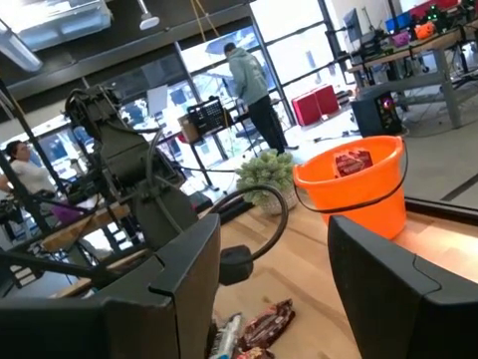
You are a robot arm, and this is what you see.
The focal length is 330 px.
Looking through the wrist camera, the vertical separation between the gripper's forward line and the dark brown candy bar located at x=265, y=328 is 25.8 centimeters down.
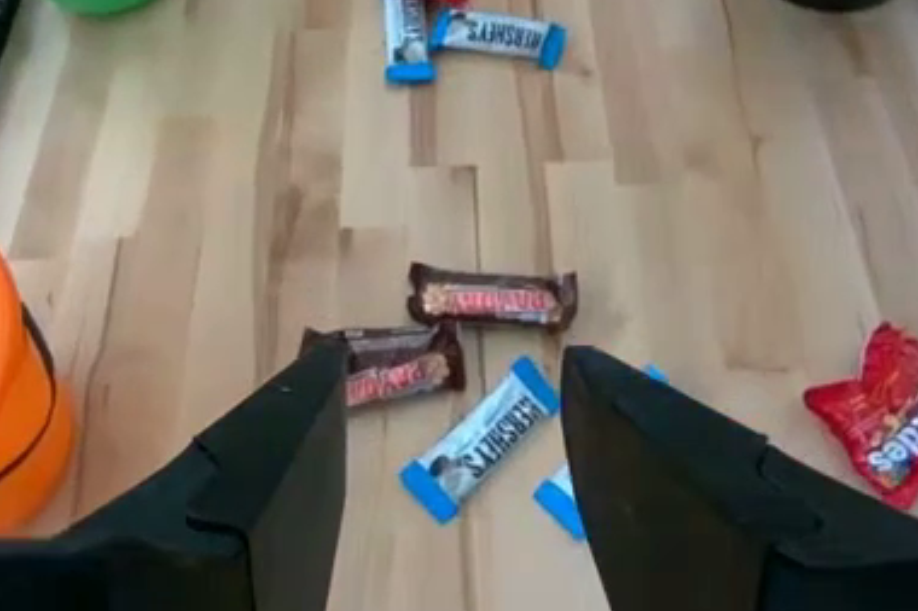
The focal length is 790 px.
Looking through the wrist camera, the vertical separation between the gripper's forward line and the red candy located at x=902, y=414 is 15.7 centimeters down.
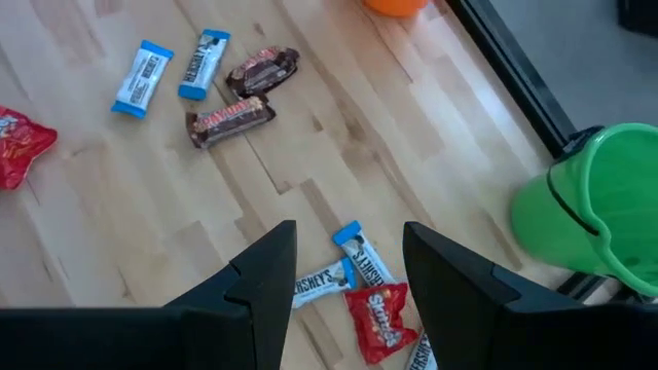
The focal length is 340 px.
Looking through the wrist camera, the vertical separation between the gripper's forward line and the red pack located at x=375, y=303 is 19.0 centimeters down.
